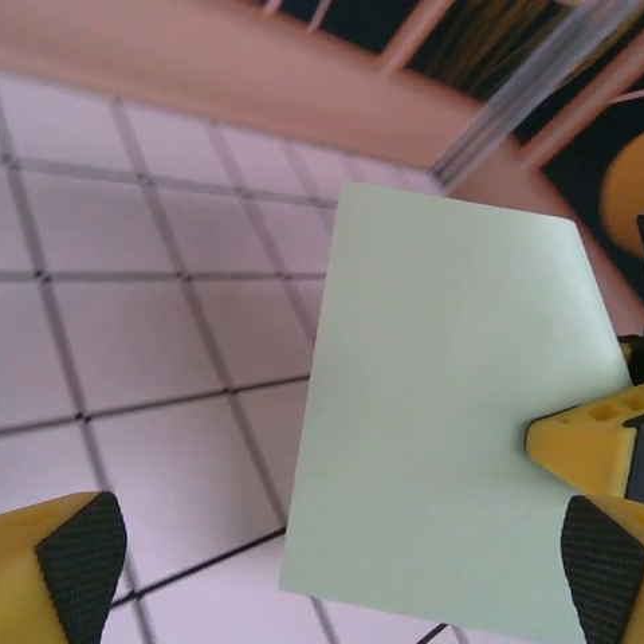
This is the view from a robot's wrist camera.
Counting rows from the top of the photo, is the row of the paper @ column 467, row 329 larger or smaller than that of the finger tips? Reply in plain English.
The row number is smaller for the paper @ column 467, row 329.

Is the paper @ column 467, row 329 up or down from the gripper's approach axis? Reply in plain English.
It's down.

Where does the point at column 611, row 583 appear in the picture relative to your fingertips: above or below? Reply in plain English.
The point at column 611, row 583 appears below the fingertips in the picture.

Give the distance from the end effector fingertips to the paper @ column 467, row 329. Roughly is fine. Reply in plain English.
131 mm in a straight line.

